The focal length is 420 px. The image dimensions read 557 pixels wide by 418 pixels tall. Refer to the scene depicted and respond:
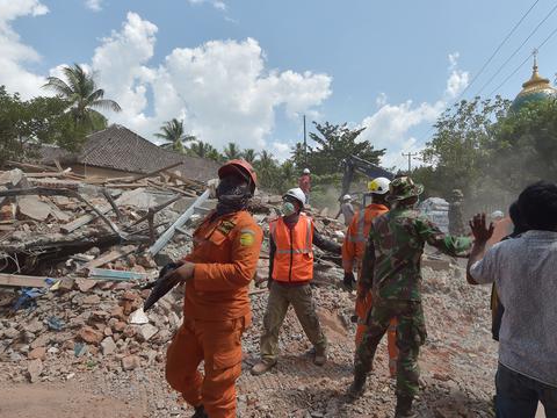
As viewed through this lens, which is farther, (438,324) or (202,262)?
(438,324)

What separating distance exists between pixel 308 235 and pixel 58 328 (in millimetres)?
2966

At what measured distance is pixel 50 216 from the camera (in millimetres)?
8039

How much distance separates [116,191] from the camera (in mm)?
10586

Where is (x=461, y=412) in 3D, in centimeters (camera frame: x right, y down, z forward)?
(140, 156, 322)

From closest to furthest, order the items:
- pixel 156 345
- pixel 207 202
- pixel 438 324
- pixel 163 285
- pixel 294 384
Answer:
pixel 163 285 → pixel 294 384 → pixel 156 345 → pixel 438 324 → pixel 207 202

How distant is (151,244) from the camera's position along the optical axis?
6.52 m

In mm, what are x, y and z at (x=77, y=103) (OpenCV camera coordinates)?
(-12537, -6538, 26124)

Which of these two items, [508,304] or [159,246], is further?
[159,246]

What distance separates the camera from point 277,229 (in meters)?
4.14

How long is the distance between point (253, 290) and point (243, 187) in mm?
3252

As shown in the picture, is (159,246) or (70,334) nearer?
(70,334)

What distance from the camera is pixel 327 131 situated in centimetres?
3331

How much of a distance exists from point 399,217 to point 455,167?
64.2ft

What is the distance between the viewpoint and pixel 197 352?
256 cm

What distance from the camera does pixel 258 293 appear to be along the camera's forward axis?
5527 millimetres

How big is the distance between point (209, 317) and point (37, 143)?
18434 millimetres

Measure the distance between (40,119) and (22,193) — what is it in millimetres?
13279

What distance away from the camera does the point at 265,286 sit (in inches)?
228

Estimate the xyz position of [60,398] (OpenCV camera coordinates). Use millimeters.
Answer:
(-1840, 1605, 3549)

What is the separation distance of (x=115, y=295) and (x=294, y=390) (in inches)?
107

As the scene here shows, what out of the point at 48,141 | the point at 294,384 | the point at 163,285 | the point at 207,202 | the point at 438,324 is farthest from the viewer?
the point at 48,141

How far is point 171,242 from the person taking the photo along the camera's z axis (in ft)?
23.3
